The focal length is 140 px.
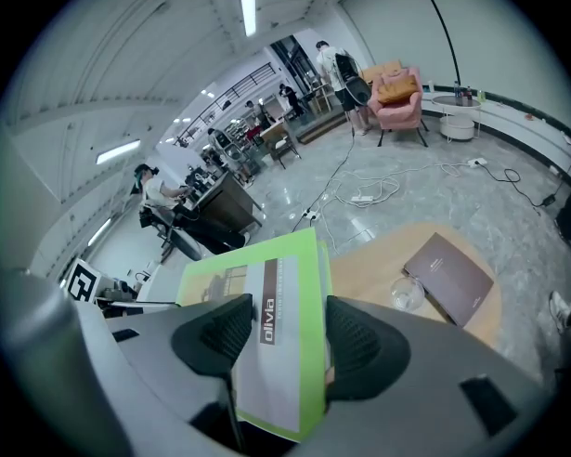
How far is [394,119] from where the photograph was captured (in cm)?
114.2

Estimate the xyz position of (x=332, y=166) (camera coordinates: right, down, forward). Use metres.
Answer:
(0.688, -0.903, 1.890)

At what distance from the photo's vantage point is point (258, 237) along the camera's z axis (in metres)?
1.833

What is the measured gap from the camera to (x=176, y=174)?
3443 mm

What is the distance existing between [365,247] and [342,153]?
6.664 feet

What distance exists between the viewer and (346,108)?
5.647 ft

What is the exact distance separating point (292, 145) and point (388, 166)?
2319 mm

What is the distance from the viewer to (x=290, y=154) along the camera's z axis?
3350mm

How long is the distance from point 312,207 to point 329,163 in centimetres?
97.0

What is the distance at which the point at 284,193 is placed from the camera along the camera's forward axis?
7.108ft

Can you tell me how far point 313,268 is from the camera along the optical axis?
9.5cm

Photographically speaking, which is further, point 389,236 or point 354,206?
point 354,206

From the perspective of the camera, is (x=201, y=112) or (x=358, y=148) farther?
(x=201, y=112)

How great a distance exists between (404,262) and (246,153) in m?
4.068

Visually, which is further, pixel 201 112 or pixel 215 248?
pixel 201 112

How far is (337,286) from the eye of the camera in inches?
18.53

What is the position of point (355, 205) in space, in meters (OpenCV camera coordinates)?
(0.660, -0.217, 1.239)

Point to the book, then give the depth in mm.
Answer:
[268,285], 101 mm

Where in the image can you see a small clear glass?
(407, 293)
